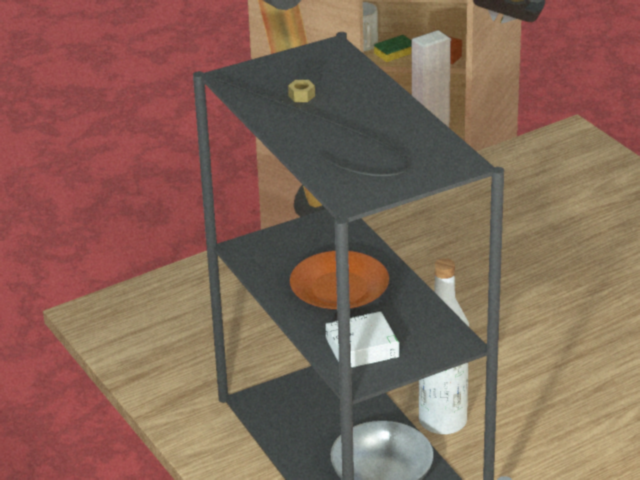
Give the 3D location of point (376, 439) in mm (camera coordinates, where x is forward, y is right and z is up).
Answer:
(2837, 87, -309)

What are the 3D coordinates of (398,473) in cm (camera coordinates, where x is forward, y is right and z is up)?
(279.3, 12.0, -35.6)

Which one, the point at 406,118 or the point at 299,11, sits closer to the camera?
the point at 406,118

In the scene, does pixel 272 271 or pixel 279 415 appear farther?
pixel 279 415

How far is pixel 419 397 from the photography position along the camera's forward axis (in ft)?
9.455

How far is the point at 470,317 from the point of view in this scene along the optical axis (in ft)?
10.260

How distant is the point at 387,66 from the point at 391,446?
176.0 centimetres

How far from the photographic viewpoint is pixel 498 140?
171.92 inches

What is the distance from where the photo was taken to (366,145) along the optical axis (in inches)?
96.48

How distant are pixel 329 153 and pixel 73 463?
75.68 inches

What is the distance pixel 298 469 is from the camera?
281.4 centimetres

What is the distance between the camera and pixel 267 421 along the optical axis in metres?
2.909

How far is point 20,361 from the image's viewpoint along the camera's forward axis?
14.686 ft

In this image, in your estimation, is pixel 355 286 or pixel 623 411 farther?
pixel 623 411

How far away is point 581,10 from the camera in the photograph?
588.5 cm

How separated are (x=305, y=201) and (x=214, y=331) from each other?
364 millimetres

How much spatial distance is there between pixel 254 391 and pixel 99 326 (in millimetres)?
332
